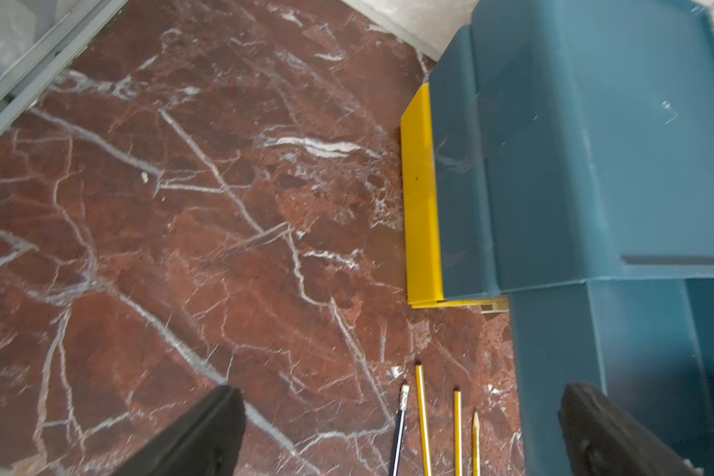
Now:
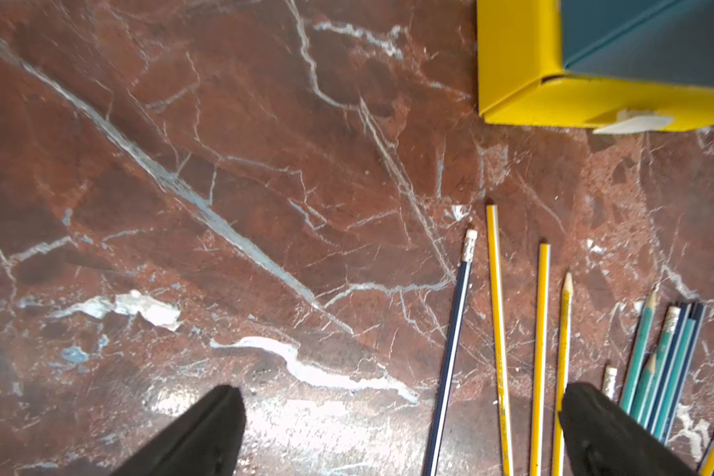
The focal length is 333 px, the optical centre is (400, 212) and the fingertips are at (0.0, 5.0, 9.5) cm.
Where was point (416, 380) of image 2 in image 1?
out of view
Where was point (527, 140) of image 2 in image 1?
[442, 315]
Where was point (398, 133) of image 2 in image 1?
[355, 319]
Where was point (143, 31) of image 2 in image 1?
[197, 268]
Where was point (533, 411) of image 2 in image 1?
out of view
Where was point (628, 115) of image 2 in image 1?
[496, 307]
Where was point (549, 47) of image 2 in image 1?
[438, 286]
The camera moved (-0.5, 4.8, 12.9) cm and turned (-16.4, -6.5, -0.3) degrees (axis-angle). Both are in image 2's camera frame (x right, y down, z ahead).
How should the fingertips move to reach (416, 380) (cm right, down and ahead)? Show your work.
Same point in image 1: out of view, so can't triangulate
Estimated depth ≈ 21.3 cm
Right of the camera ≈ 1.0 cm
Down from the camera ≈ 10.1 cm
From the fingertips = (right, down, depth) - fingertips = (1.0, 10.1, 21.3) - (0.0, 5.0, 9.5) = (1.0, 5.1, 11.8) cm
If I closed now, would that point be between the fingertips? no
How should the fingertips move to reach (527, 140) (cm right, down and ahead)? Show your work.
Same point in image 1: (442, 315)
Lens distortion: small, but non-square pixels can throw off triangulation
Estimated depth ≈ 23.7 cm
Right of the camera ≈ 9.0 cm
Down from the camera ≈ -4.8 cm
From the fingertips = (right, down, depth) - fingertips = (9.0, -4.8, 23.7) - (0.0, 5.0, 9.5) = (9.0, -9.8, 14.2) cm
If I closed now, would that point be between the fingertips? no
